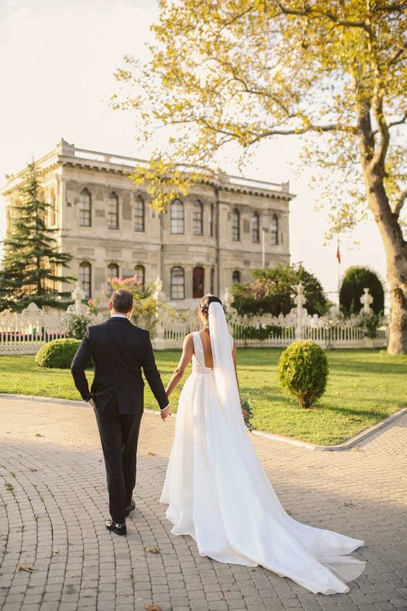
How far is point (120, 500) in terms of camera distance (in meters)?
4.82

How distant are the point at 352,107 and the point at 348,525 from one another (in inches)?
709

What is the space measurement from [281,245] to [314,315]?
70.6 ft

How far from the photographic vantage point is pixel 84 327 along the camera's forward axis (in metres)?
22.8

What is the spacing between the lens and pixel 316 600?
3771 mm

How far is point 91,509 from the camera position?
214 inches

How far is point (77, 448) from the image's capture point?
788cm

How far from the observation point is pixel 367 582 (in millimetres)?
4035

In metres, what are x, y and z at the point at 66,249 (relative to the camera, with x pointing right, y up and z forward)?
(-8.74, 3.58, 38.34)

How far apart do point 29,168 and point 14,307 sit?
8.15 meters

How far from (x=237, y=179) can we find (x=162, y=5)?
2826cm

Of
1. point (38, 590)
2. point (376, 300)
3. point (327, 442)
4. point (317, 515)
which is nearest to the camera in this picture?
point (38, 590)

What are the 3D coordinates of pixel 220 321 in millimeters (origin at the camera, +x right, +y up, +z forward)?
(148, -135, 5234)

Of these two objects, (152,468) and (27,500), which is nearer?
(27,500)

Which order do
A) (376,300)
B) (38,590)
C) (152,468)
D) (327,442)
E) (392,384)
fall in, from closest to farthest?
(38,590), (152,468), (327,442), (392,384), (376,300)

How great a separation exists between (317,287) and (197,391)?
26.2 m

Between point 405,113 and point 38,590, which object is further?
point 405,113

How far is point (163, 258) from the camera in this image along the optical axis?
4288cm

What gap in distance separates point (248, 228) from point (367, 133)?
79.7ft

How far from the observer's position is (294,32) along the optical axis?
1888cm

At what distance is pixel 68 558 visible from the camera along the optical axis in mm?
4320

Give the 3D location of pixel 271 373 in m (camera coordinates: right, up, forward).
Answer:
(1.96, -1.94, 17.28)

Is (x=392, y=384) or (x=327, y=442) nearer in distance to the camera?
(x=327, y=442)
